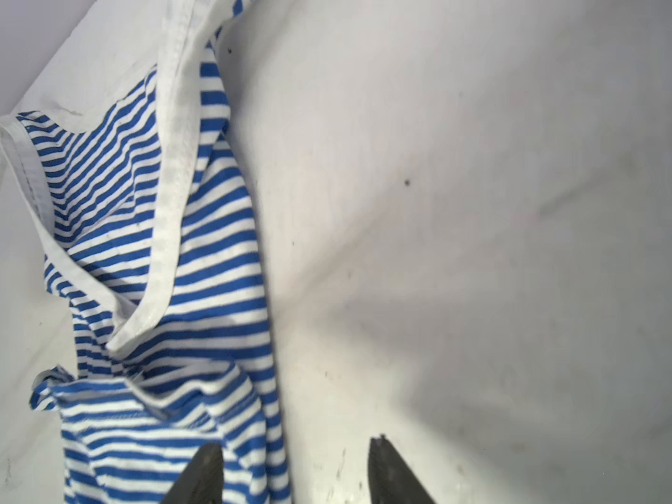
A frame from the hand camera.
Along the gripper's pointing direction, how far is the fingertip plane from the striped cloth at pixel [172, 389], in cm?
4.8 cm.
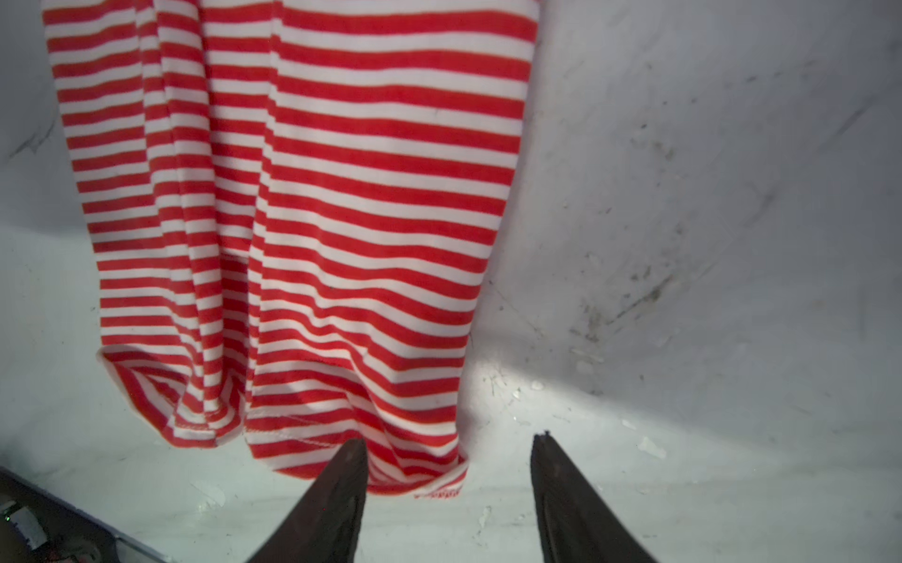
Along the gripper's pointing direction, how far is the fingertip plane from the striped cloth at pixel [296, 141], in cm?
5.4 cm.
